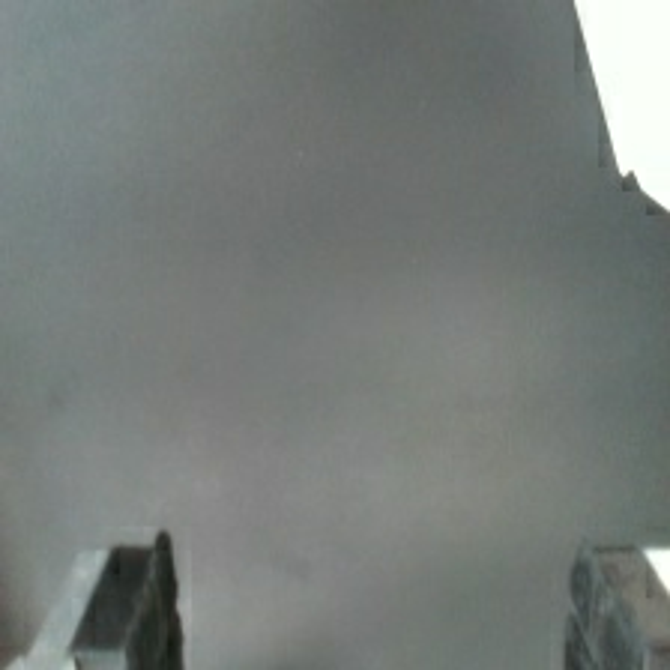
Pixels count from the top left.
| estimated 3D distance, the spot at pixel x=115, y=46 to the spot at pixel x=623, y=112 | 14.3 centimetres |
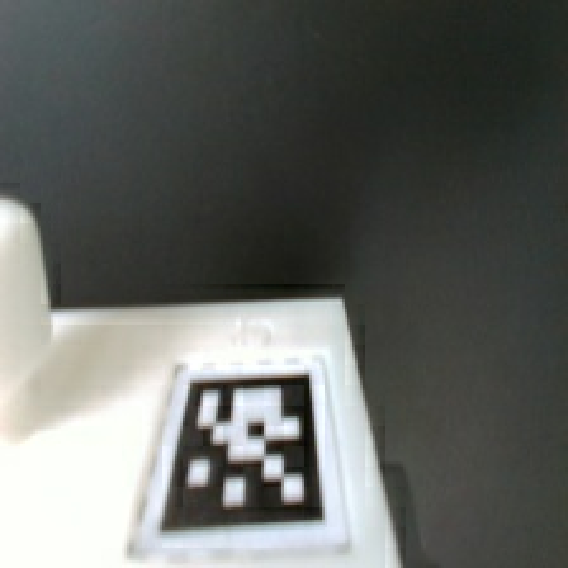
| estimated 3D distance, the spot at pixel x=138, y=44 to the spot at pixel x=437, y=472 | 10.5 centimetres |
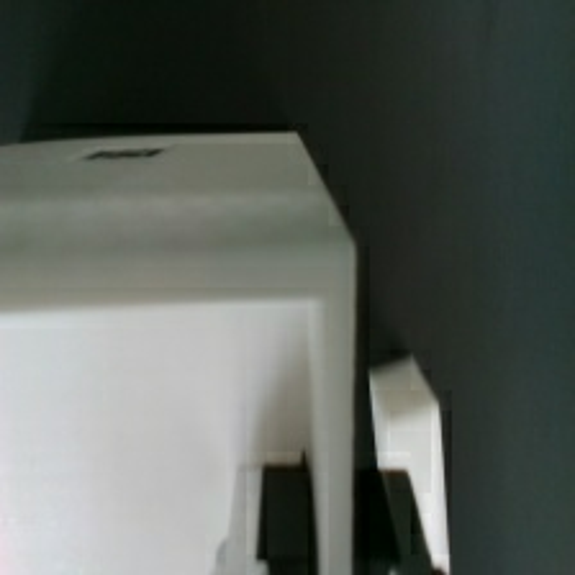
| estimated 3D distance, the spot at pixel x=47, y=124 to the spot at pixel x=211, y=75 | 6.8 centimetres |
